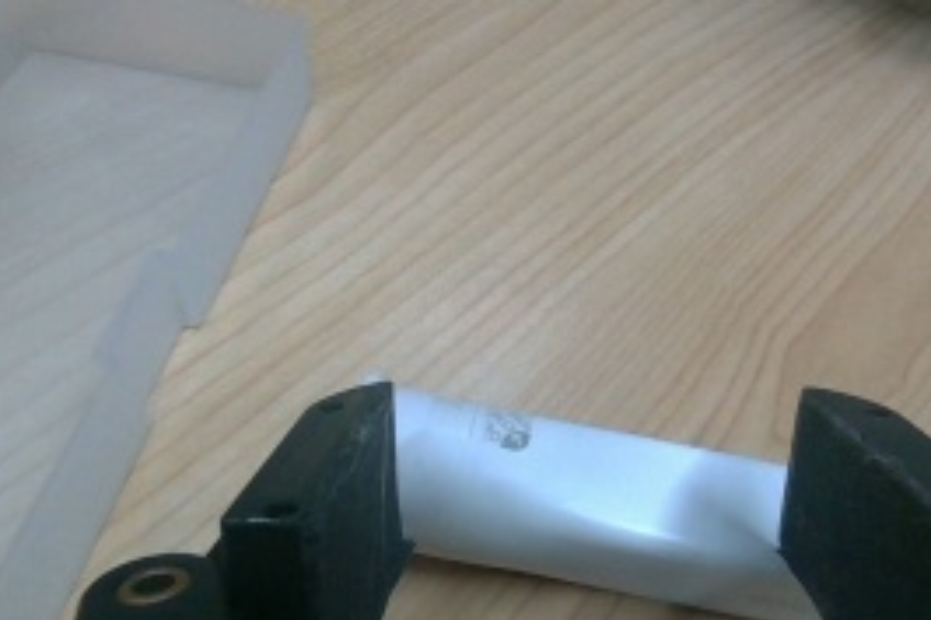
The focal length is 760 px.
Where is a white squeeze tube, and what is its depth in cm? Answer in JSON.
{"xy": [589, 506], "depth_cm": 11.6}
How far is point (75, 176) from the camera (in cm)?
15.9
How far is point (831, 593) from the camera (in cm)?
8.8
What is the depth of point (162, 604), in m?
0.063
